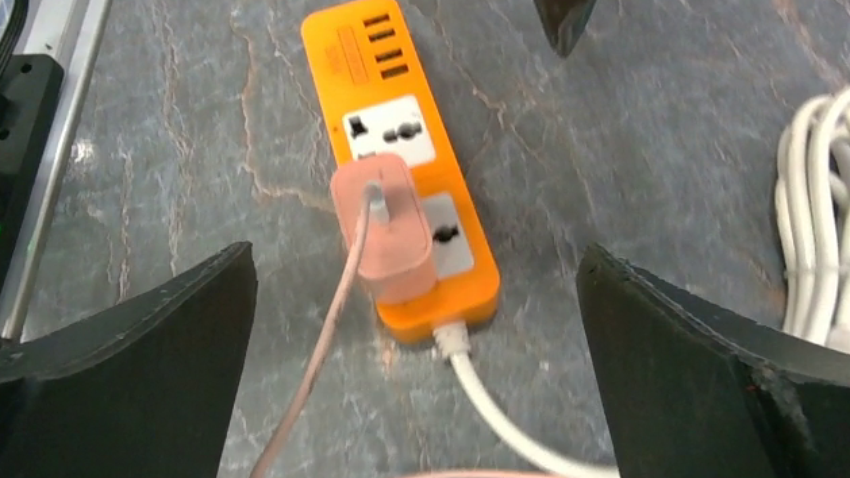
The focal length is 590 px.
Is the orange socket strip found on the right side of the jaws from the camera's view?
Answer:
no
